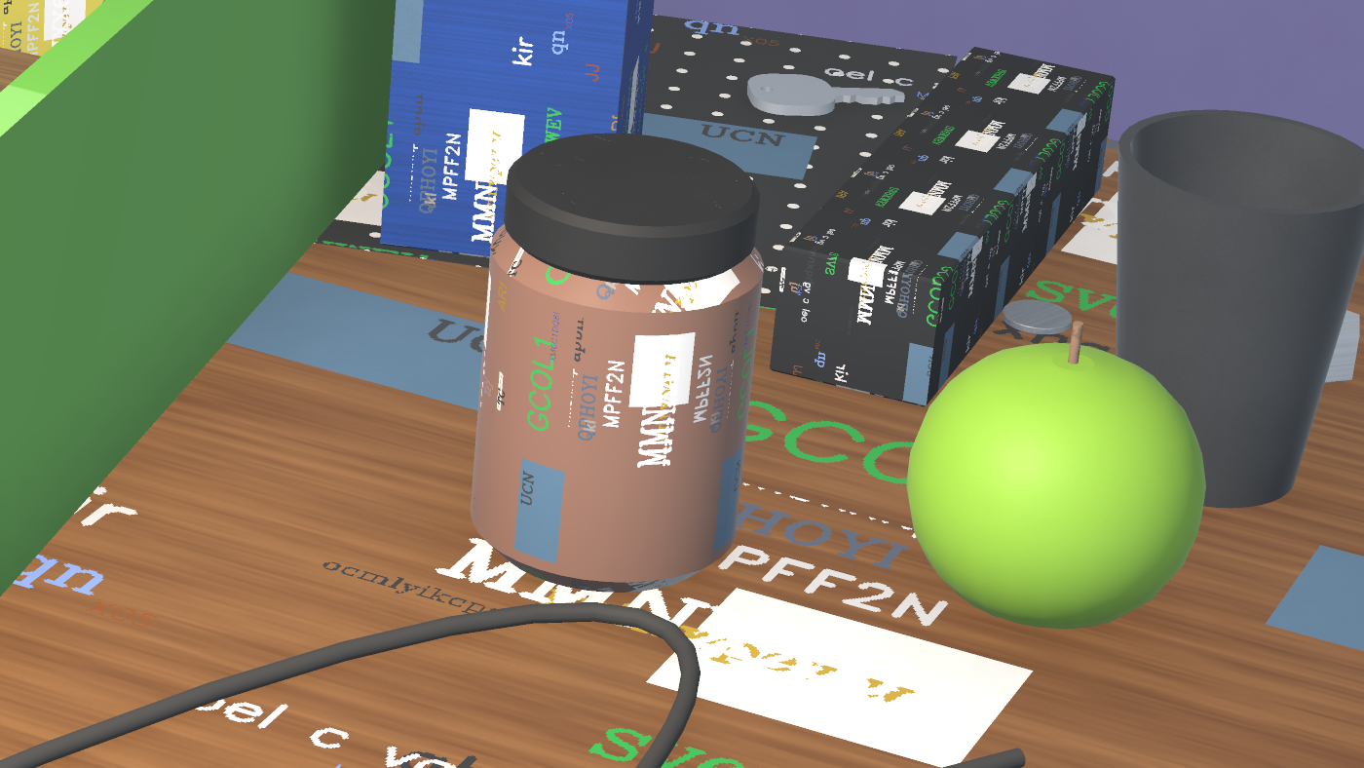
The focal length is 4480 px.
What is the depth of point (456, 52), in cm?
123.2
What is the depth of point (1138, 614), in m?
1.099
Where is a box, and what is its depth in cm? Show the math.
Pixel: (941, 226)
Endpoints: (865, 162), (1021, 286)
Apparent size = √((1021 − 865)² + (286 − 162)²) = 199 px
True size ≈ 5.8 cm
Depth = focal length × true size ÷ apparent size = 4480 × 5.8 ÷ 199 = 130.6 cm
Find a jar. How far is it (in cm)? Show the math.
Pixel: (617, 362)
Endpoints: (593, 590), (639, 135)
Apparent size = √((639 − 593)² + (590 − 135)²) = 457 px
True size ≈ 11.1 cm
Depth = focal length × true size ÷ apparent size = 4480 × 11.1 ÷ 457 = 108.8 cm
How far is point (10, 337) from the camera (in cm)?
102.8
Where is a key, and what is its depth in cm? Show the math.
Pixel: (810, 95)
Endpoints: (747, 95), (904, 95)
Apparent size = 904 − 747 = 157 px
True size ≈ 5.0 cm
Depth = focal length × true size ÷ apparent size = 4480 × 5.0 ÷ 157 = 142.7 cm
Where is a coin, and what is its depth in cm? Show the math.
Pixel: (1037, 317)
Endpoints: (1002, 314), (1071, 319)
Apparent size = √((1071 − 1002)² + (319 − 314)²) = 69 px
True size ≈ 1.9 cm
Depth = focal length × true size ÷ apparent size = 4480 × 1.9 ÷ 69 = 123.4 cm
